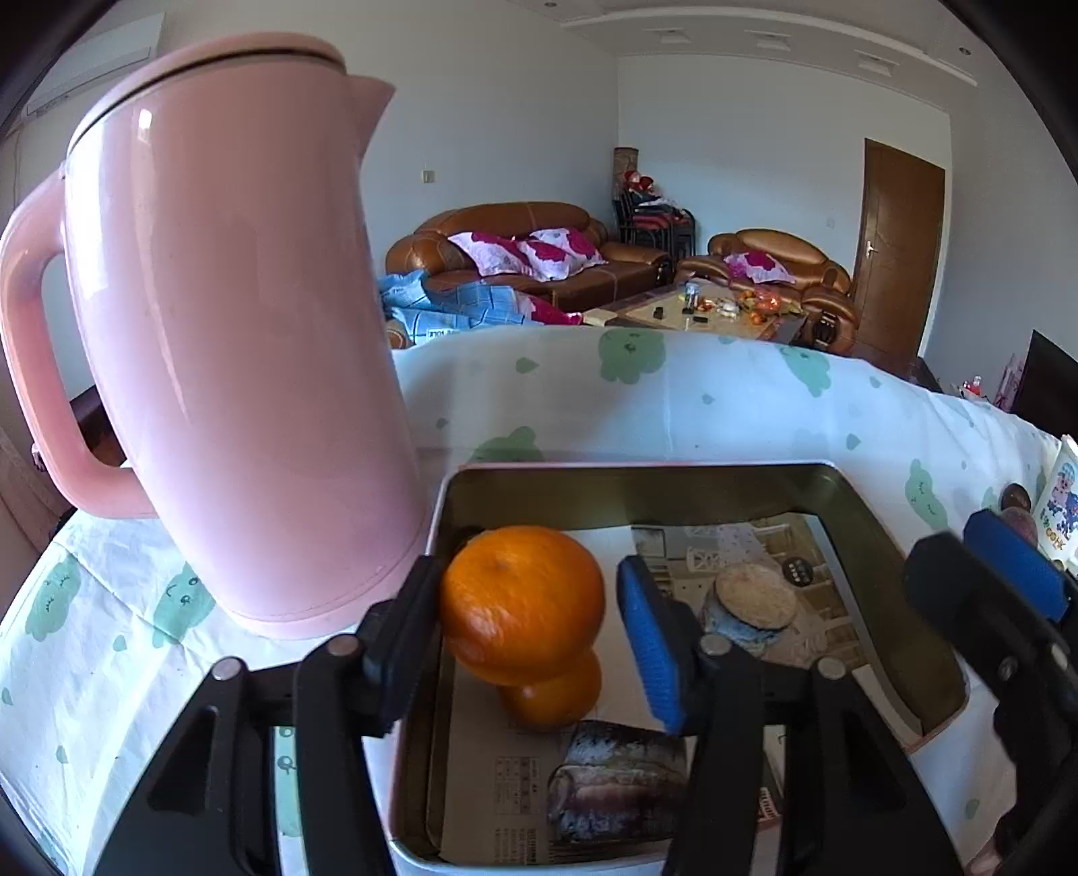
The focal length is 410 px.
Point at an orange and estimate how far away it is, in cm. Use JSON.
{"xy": [523, 600], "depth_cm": 9.3}
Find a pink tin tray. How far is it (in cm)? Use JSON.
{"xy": [647, 471], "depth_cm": 17.8}
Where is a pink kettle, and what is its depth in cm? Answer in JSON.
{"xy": [230, 336], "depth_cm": 9.6}
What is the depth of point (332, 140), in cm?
9.5
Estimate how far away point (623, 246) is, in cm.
305.7
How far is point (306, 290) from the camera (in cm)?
11.2
